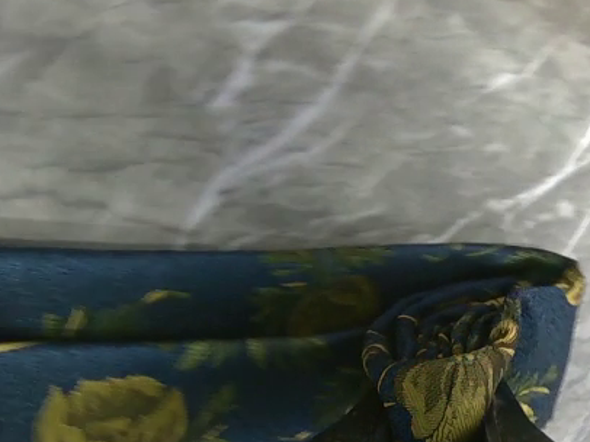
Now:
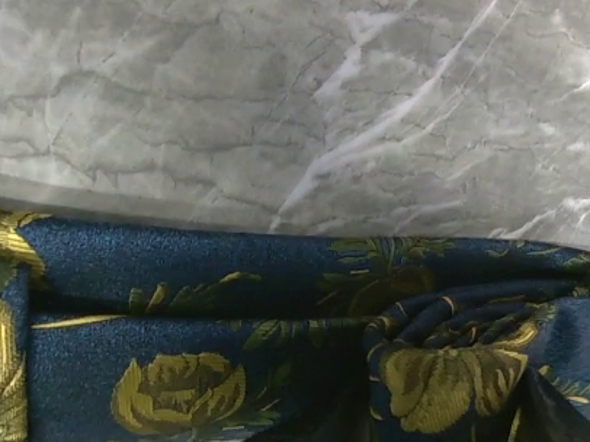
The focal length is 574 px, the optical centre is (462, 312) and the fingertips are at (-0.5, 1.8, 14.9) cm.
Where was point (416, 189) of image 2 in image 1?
[330, 200]
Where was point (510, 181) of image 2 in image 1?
[429, 185]
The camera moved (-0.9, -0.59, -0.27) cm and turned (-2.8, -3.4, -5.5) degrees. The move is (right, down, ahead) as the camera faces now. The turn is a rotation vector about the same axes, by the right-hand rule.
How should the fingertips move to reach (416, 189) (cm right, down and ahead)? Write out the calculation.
In image 1: (330, 200)
Lens distortion: small
Without the rotation = (330, 200) rotated by (2.8, 3.4, 5.5) degrees = (377, 161)
Disparity in x = 377 - 416 = -39 px
Pixels from centre = 377 - 462 = -85 px
Depth = (focal length * move right - pixels from centre * move ahead) / disparity = (574 * (-0.9) - (-85) * (-0.27)) / (-39) = (-516.6 - 22.95) / (-39) = -539.55 / (-39) = 13.8 cm
Right of the camera = (x - centre x) * depth / focal length = (416 - 462) * 13.8 / 574 = -1.1 cm
Down from the camera = (y - centre y) * depth / focal length = (189 - 312) * 13.8 / 574 = -3.0 cm
Offset = (right, down, depth) - fingertips = (-1.1, -3.0, 13.8) - (-0.5, 1.8, 14.9) = (-0.6, -4.8, -1.1) cm
If I closed now, would that point be between the fingertips? no
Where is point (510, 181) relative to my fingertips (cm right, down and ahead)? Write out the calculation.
In image 1: (429, 185)
Lens distortion: small
Without the rotation = (429, 185) rotated by (2.8, 3.4, 5.5) degrees = (477, 154)
Disparity in x = 477 - 510 = -33 px
Pixels from centre = 477 - 462 = 15 px
Depth = (focal length * move right - pixels from centre * move ahead) / disparity = (574 * (-0.9) - 15 * (-0.27)) / (-33) = (-516.6 - (-4.05)) / (-33) = -512.55 / (-33) = 15.5 cm
Right of the camera = (x - centre x) * depth / focal length = (510 - 462) * 15.5 / 574 = 1.3 cm
Down from the camera = (y - centre y) * depth / focal length = (181 - 312) * 15.5 / 574 = -3.5 cm
Offset = (right, down, depth) - fingertips = (1.3, -3.5, 15.5) - (-0.5, 1.8, 14.9) = (1.8, -5.3, 0.6) cm
If I closed now, would that point be between the fingertips? no
